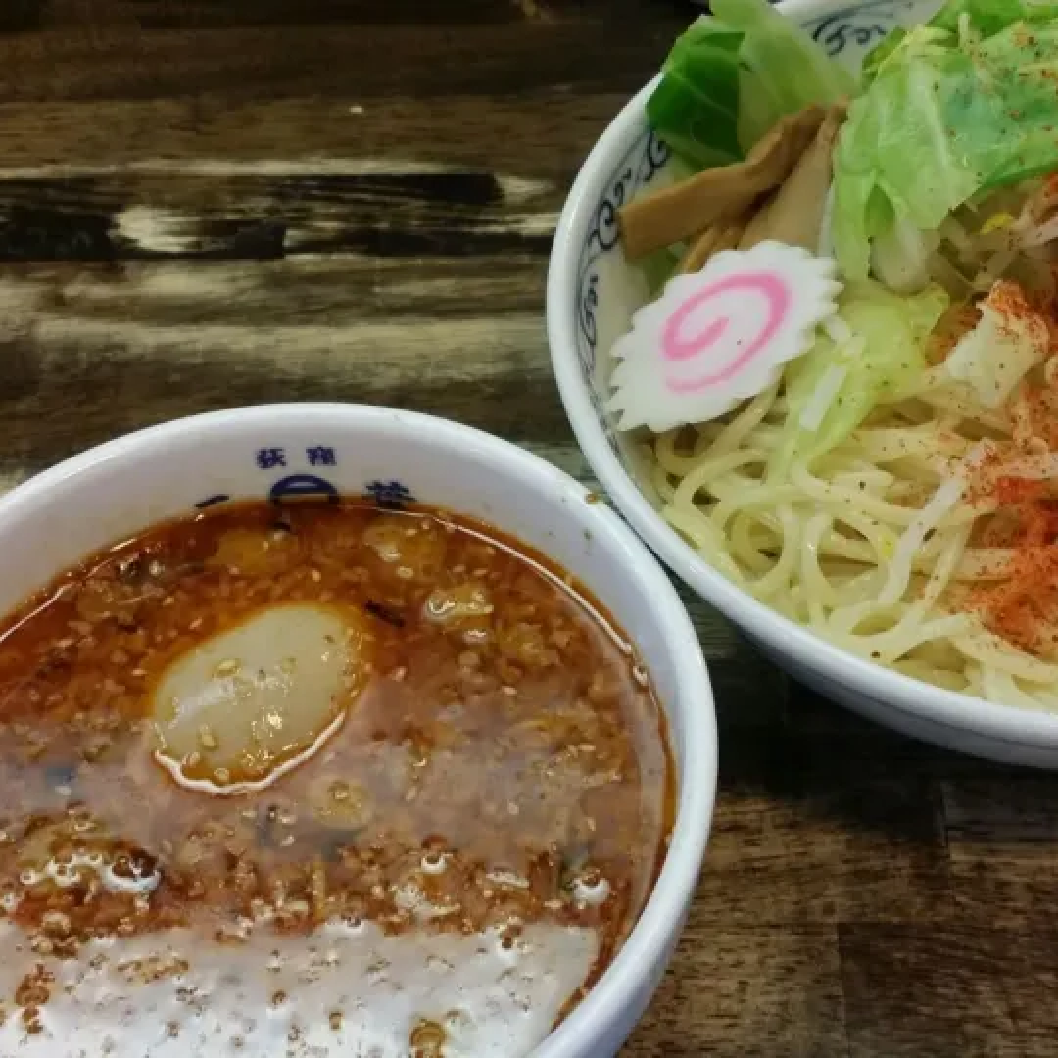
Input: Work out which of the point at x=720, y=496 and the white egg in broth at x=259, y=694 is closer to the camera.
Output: The white egg in broth at x=259, y=694 is nearer.
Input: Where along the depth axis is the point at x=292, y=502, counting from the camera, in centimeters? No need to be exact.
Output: Around 33 cm.
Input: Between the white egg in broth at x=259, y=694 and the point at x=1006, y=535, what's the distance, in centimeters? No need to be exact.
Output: That's roughly 15 cm.
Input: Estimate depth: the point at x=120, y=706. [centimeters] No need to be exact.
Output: Roughly 31 cm.
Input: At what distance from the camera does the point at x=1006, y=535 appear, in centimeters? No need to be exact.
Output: I'd estimate 37 cm.
